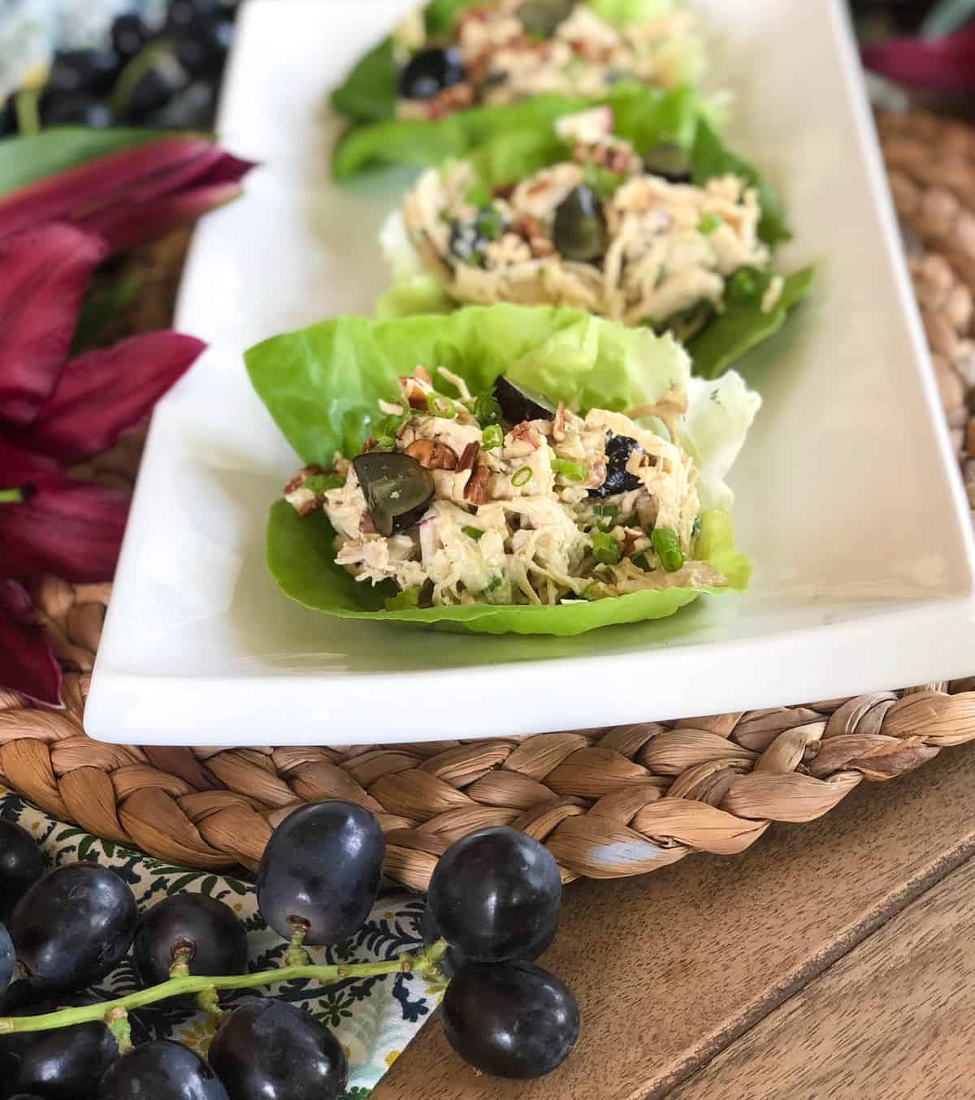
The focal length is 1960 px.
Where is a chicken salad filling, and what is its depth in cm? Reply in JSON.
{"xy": [513, 498], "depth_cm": 42.1}
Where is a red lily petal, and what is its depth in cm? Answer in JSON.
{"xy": [108, 395], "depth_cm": 48.1}
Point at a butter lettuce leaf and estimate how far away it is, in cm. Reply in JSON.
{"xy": [474, 349], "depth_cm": 47.5}
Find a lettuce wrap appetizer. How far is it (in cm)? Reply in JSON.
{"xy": [500, 472], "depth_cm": 42.3}
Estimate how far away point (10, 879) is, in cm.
40.2
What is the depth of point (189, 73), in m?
0.640
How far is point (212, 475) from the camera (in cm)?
46.1
